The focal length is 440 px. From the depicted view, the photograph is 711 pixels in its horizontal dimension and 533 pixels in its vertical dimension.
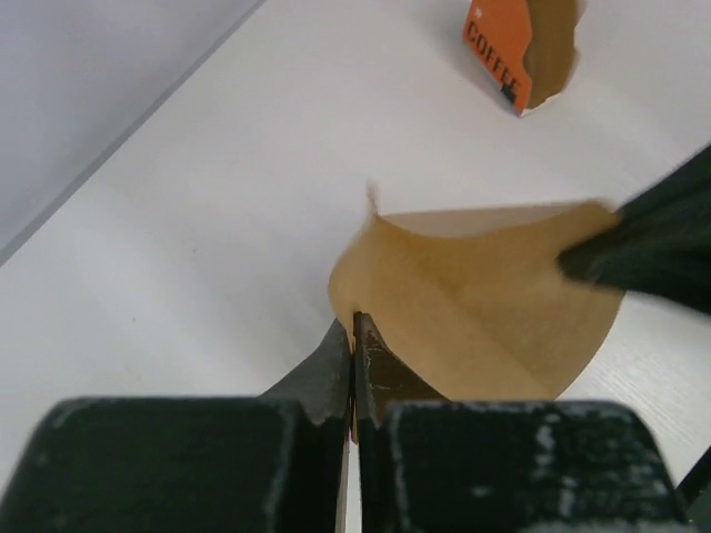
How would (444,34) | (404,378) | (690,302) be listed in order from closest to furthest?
(404,378)
(690,302)
(444,34)

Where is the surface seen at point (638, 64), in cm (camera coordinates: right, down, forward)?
(31.4, -23.1, 48.4)

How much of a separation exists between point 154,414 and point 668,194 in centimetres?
12.6

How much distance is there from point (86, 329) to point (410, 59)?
1.631 feet

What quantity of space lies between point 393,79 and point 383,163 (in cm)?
10.8

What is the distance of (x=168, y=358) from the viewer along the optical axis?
481mm

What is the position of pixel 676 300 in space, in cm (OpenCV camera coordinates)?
(9.4, 0.9, 12.7)

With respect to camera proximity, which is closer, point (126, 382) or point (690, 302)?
point (690, 302)

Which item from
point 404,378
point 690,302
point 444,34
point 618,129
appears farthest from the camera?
point 444,34

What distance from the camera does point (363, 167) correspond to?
0.50m

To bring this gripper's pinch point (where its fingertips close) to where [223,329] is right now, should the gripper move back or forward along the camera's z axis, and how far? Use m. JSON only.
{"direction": "forward", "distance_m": 0.331}

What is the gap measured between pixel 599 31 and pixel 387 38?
24.6cm

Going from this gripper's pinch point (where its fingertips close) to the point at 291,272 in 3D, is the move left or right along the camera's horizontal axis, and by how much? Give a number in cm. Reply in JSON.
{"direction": "left", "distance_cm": 7.3}

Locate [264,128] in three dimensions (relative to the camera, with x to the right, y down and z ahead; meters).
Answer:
(-0.114, -0.171, 0.522)

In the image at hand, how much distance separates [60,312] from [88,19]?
32.1 cm

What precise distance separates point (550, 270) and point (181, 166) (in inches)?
19.07

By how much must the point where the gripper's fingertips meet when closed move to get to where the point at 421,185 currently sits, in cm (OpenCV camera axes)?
(7.2, -11.2, 33.6)

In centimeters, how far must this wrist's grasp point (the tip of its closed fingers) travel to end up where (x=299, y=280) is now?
33.8

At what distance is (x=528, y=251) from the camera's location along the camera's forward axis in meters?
0.15

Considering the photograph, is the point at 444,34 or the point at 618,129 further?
the point at 444,34

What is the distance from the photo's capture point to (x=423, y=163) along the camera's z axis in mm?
491

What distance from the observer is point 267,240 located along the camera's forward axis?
494mm

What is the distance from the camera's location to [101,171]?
537 millimetres

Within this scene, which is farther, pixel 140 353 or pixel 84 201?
pixel 84 201

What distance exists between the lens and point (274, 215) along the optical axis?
0.50m

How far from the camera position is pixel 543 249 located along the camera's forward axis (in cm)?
14.8

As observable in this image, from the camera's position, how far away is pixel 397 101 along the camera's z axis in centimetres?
50.9
